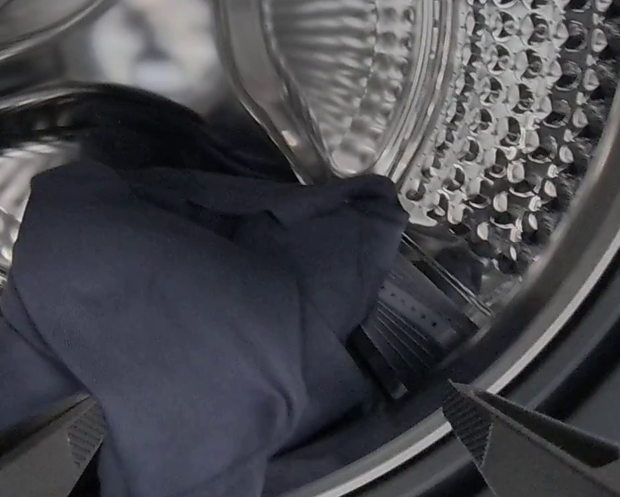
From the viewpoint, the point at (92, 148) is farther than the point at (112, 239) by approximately eight centimetres.
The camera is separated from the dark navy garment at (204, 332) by thirteen centimetres.
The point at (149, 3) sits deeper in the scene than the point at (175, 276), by four centimetres.
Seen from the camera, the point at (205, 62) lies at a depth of twenty centimetres.
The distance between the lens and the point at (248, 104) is twenty-three centimetres.
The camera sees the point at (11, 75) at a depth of fifteen centimetres.
